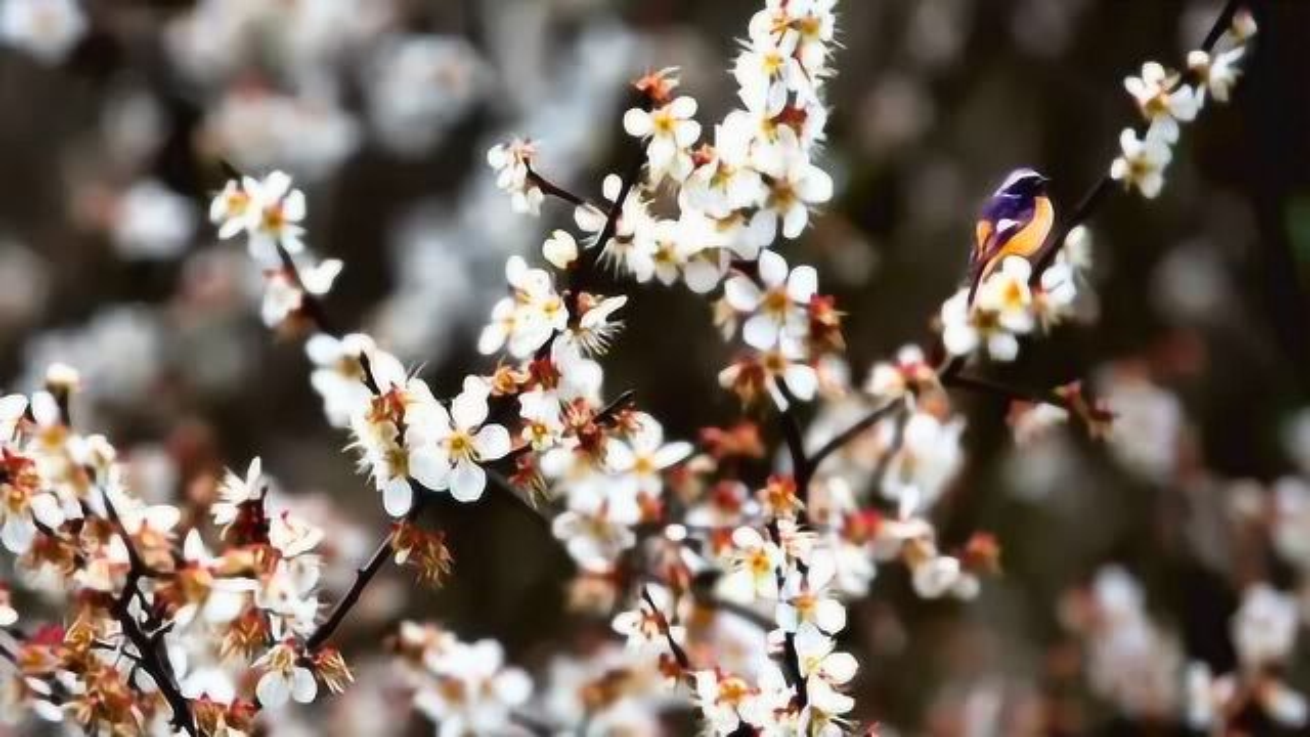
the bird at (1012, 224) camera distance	4.5 ft
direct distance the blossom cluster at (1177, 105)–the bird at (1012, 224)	0.5 ft
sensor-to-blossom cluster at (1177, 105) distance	4.8 ft
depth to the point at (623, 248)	4.6 ft
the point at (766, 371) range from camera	4.8 ft
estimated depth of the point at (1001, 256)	4.7 ft
